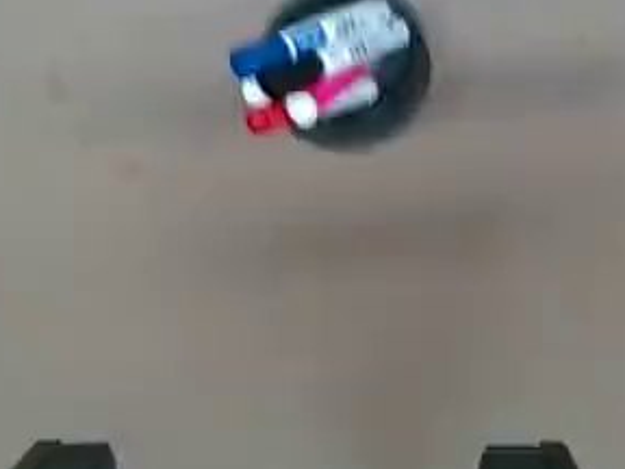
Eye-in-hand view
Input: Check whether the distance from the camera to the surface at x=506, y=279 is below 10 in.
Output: No.
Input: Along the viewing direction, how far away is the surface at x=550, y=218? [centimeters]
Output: Roughly 56 cm.
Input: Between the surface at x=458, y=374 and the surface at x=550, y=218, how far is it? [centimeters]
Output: Roughly 13 cm.
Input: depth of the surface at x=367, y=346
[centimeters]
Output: Roughly 60 cm.
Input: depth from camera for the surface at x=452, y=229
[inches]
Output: Roughly 22 in.
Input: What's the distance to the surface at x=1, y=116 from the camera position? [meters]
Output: Roughly 0.56 m.
